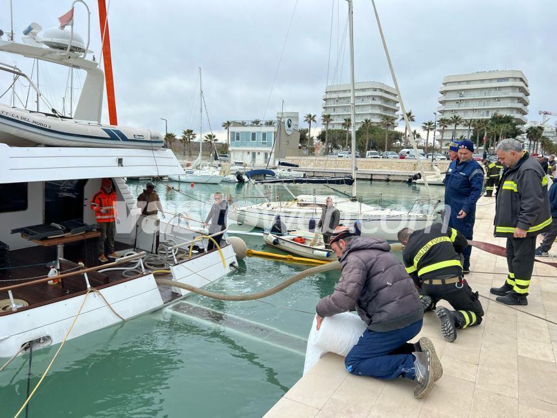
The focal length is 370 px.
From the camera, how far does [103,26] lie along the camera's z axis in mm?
10805

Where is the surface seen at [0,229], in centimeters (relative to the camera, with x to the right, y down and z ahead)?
(-542, 40, 721)

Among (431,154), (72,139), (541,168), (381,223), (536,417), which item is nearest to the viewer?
(536,417)

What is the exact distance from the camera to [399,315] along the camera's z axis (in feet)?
10.5

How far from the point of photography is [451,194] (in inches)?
254

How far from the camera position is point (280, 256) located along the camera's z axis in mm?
12164

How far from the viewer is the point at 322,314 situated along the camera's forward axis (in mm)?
3506

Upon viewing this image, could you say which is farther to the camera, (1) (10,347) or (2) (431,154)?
(2) (431,154)

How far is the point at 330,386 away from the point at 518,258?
328cm

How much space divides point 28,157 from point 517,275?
23.4 ft

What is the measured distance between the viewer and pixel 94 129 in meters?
6.52

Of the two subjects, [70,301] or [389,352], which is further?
[70,301]

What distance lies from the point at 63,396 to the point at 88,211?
4.73 metres

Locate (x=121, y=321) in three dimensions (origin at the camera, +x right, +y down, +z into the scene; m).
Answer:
(-2.57, 1.84, 6.06)

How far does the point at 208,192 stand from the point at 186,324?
30.5m

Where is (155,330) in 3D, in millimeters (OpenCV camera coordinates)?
(-2109, 2070, 6332)

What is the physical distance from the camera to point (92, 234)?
22.6 ft

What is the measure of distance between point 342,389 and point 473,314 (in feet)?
6.96

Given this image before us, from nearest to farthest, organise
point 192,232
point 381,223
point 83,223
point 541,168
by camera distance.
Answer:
point 541,168, point 83,223, point 192,232, point 381,223

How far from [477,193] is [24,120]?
23.5ft

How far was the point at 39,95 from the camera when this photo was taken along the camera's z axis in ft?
21.9

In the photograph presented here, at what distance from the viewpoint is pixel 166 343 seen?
5.97 meters

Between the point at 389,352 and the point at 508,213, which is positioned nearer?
the point at 389,352
